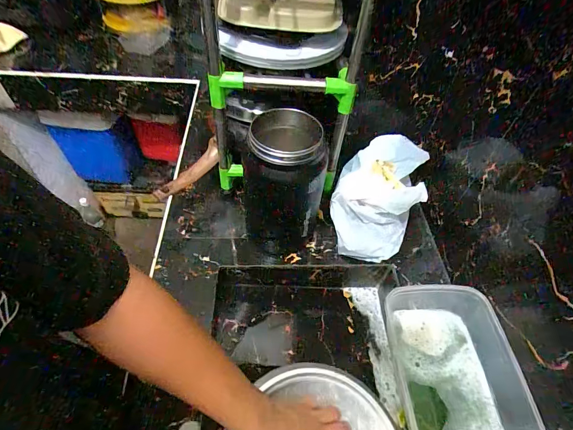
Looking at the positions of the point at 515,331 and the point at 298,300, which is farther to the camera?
the point at 298,300

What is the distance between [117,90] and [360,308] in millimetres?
922

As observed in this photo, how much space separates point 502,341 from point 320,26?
557 mm

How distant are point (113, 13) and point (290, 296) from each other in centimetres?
100.2

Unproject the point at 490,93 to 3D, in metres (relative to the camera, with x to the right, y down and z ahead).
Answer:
(0.328, -0.195, 0.518)

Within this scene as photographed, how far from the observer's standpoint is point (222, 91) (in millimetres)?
525

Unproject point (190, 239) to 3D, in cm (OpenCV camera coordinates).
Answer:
(-19.0, 5.0, 65.2)

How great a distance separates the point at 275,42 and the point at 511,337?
57.3 cm

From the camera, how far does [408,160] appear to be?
636 millimetres

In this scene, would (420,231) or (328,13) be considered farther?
(420,231)

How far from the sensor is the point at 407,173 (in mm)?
637

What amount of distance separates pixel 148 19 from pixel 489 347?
1197 mm

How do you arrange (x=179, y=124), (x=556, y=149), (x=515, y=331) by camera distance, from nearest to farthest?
(x=515, y=331) < (x=556, y=149) < (x=179, y=124)

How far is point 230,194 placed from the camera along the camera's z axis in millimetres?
692

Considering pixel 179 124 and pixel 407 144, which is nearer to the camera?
pixel 407 144

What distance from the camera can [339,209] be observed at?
0.639 metres

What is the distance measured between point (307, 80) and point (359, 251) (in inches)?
12.70

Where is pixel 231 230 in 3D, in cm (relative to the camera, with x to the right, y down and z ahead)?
(-11.3, 3.2, 67.4)

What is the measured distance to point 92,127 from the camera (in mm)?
1143

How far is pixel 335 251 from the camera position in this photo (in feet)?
2.127

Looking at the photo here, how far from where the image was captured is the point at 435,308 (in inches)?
22.12

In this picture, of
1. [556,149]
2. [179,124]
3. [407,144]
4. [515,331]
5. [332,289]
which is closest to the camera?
[515,331]

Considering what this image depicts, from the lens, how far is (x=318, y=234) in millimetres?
675
